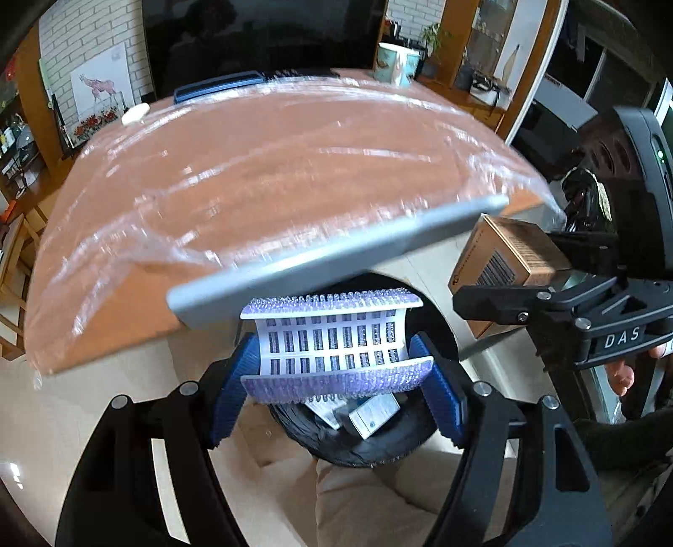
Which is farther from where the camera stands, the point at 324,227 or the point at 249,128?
the point at 249,128

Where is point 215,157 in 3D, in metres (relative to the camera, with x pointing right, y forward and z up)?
(-0.118, 0.220, 0.117)

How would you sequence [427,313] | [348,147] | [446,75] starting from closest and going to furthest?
[348,147]
[427,313]
[446,75]

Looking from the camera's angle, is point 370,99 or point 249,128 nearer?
point 249,128

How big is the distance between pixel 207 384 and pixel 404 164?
251 mm

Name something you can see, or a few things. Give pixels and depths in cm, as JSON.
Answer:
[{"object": "grey strip", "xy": [337, 261], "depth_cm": 15.4}, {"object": "mug", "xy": [398, 63], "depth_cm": 35.5}, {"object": "black-bagged trash bin", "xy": [379, 446], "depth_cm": 26.2}]

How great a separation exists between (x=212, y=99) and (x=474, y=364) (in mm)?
1184

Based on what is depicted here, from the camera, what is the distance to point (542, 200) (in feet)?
0.884

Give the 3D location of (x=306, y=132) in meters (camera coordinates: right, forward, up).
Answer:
(-0.031, 0.255, 0.158)

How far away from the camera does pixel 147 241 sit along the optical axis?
160mm

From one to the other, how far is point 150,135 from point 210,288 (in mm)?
290

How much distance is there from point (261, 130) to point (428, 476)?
1.998ft

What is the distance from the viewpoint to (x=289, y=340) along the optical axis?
9.8 centimetres

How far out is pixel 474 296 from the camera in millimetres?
110

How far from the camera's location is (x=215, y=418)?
6.1 centimetres

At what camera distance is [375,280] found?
325 mm

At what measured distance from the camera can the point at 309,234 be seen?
179 mm

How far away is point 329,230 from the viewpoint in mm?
183
